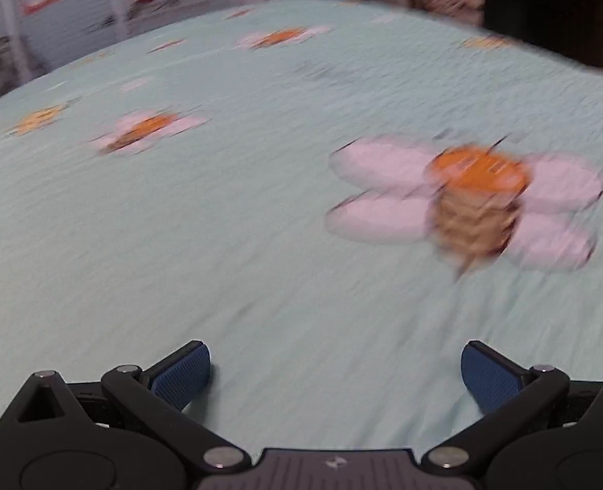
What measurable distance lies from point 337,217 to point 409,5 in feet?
8.004

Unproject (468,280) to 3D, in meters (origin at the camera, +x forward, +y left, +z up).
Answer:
(0.160, -0.075, -0.016)

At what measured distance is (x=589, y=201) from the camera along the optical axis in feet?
0.614

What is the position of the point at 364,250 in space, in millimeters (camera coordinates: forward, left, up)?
(186, -31, -2)

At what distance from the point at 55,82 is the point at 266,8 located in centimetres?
69.8

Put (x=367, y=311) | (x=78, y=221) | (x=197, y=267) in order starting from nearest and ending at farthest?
(x=367, y=311) → (x=197, y=267) → (x=78, y=221)

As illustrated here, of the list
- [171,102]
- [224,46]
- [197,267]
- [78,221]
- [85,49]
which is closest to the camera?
[197,267]

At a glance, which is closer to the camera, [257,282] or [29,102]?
[257,282]

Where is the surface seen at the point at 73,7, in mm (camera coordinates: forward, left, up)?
(1598, 1347, 1352)

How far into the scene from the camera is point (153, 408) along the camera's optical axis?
7.3 centimetres

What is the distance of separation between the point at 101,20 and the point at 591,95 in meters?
2.333

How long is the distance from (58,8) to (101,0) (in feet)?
0.901

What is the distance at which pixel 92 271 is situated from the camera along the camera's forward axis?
0.208 m

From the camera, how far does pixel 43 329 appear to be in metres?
0.178

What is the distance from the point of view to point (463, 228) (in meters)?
0.187

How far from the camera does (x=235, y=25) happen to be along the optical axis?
0.866 metres

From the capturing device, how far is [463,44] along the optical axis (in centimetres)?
48.6

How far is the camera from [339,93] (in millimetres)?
360

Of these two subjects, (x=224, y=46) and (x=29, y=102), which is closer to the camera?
(x=224, y=46)

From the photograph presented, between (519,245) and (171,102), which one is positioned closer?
(519,245)

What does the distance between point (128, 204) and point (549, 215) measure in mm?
277

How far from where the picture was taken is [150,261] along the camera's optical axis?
0.673ft

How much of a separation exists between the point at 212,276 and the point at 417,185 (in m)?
0.128
